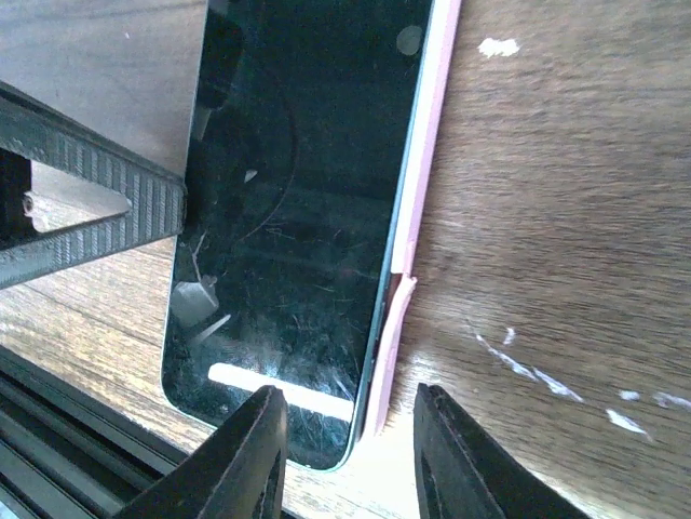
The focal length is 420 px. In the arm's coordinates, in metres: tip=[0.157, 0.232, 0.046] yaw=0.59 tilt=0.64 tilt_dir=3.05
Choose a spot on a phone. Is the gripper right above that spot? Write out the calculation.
Phone: pixel (303, 195)
Where the gripper would land: (391, 382)
Offset right in the image ~ -0.025 m
Offset up in the image ~ 0.051 m
Image right, in the arm's axes = (cos(yaw), sin(yaw)) = (cos(0.59), sin(0.59)) = (0.831, 0.556)
Image up, in the arm's axes = (-sin(yaw), cos(yaw)) = (-0.556, 0.831)
Move = offset right * image right + offset up * image up = -0.025 * (0.831, 0.556) + 0.051 * (-0.556, 0.831) = (-0.049, 0.028) m
Goal = tip + move = (0.157, 0.232) + (-0.049, 0.028) = (0.108, 0.260) m
Distance to move = sqrt((-0.049)**2 + 0.028**2) = 0.056 m
Lined up (within 0.02 m)? 0.056 >= 0.02, so no
